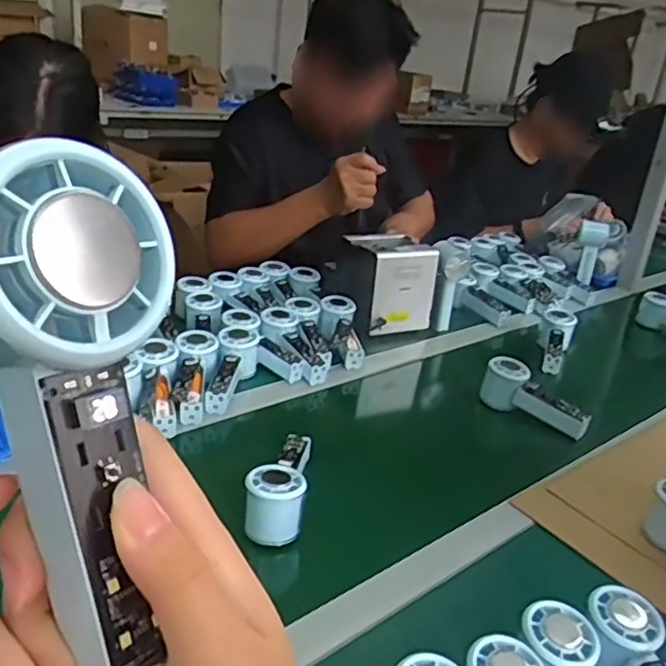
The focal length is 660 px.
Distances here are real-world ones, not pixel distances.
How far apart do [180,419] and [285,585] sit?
235 mm

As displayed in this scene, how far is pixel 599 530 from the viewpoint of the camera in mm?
692

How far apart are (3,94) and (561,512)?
2.712ft

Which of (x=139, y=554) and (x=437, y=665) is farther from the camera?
(x=437, y=665)

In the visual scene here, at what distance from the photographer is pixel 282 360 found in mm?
904

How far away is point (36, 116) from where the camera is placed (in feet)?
2.677

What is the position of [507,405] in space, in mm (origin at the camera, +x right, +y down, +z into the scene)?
(243, 100, 913)

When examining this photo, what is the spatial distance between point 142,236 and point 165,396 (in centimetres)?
61.9

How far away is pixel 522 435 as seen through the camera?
3.089 feet

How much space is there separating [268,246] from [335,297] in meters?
0.229

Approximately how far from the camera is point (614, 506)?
87.8cm

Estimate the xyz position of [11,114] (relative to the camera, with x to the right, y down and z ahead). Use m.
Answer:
(-0.400, -0.272, 0.819)

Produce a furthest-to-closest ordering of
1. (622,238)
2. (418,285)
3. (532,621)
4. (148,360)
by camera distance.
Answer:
(622,238) → (418,285) → (148,360) → (532,621)

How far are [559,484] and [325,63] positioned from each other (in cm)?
82.4

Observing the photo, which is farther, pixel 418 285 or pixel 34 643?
pixel 418 285

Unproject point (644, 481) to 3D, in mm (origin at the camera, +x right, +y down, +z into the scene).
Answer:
(409, 195, 864)

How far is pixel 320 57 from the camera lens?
1209 millimetres

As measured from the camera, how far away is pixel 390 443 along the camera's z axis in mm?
1222

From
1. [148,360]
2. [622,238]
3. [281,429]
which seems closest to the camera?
[148,360]

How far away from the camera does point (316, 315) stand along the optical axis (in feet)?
3.326

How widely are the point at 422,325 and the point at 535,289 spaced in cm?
31.0

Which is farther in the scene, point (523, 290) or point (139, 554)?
point (523, 290)

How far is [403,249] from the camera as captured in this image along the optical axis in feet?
3.472
